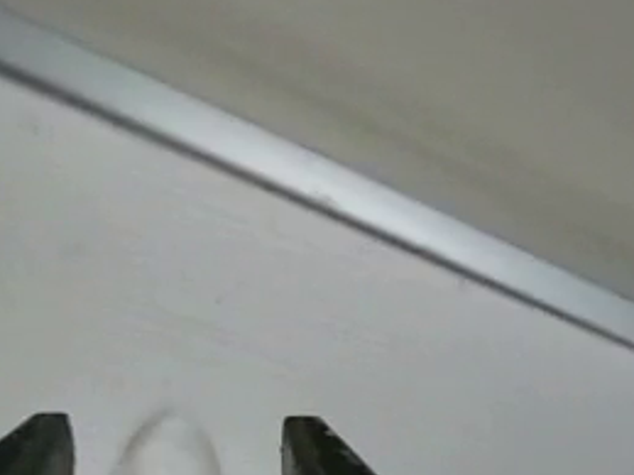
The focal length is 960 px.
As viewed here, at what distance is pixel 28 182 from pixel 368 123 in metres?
0.138

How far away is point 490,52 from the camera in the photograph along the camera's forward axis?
0.376m

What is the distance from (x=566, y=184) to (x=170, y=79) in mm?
171

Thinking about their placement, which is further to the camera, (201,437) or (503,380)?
(503,380)

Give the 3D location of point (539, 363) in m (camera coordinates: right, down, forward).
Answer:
(0.097, 0.056, 0.431)

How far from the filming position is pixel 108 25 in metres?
0.363

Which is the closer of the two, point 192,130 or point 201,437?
point 201,437

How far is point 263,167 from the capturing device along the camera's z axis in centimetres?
39.2

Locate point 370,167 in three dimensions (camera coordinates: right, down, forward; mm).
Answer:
(22, -29, 412)

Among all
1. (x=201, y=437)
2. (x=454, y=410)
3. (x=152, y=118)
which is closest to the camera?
(x=201, y=437)

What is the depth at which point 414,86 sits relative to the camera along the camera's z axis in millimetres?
386

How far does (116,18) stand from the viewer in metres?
0.362

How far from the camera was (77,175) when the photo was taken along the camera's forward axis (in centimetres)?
35.5

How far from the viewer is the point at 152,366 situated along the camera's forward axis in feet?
1.136

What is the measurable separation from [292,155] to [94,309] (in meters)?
0.110

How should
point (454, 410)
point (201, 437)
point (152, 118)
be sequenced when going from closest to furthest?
point (201, 437) < point (152, 118) < point (454, 410)

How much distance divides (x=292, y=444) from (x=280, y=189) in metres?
0.270

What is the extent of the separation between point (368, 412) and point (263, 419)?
0.047m

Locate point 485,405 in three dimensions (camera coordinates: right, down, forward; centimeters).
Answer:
(7.1, 7.2, 41.1)

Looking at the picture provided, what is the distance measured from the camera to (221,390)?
1.167ft

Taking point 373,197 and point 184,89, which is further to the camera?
point 373,197

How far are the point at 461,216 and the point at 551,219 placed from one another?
0.039m

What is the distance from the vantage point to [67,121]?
0.359m
